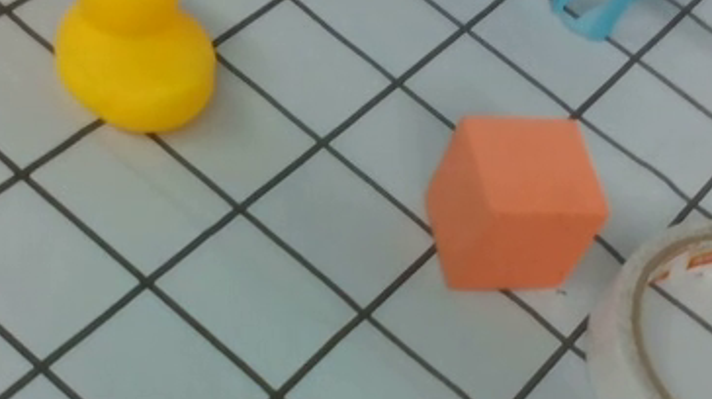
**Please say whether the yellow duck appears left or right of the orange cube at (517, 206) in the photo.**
left

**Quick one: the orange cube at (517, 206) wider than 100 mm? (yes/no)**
no

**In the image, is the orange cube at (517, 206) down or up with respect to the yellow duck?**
down

